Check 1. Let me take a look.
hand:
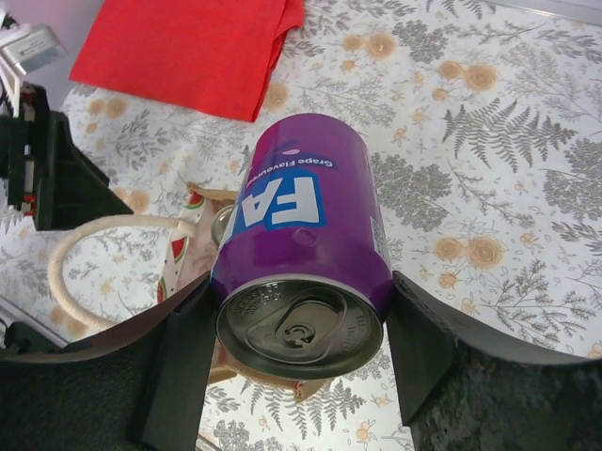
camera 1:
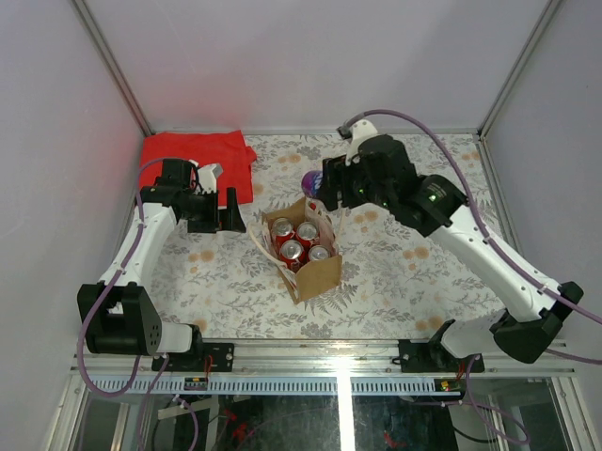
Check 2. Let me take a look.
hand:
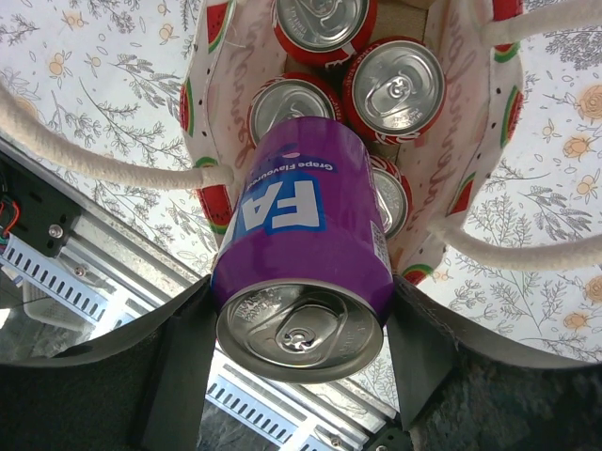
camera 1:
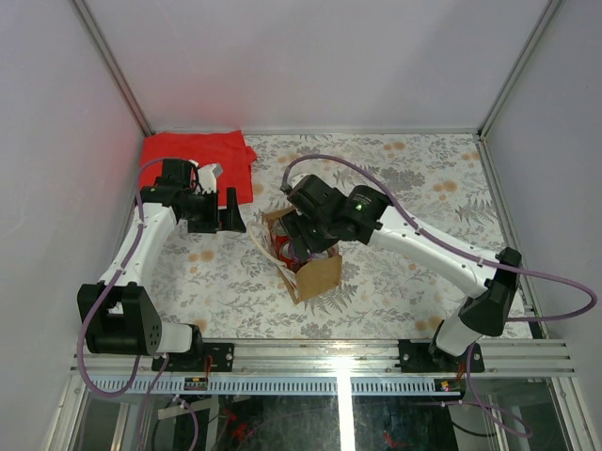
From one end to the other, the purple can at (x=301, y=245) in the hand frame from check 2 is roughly 113 millimetres.
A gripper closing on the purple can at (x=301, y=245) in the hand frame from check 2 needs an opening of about 57 millimetres.
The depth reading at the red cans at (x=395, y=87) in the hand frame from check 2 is 217 millimetres.
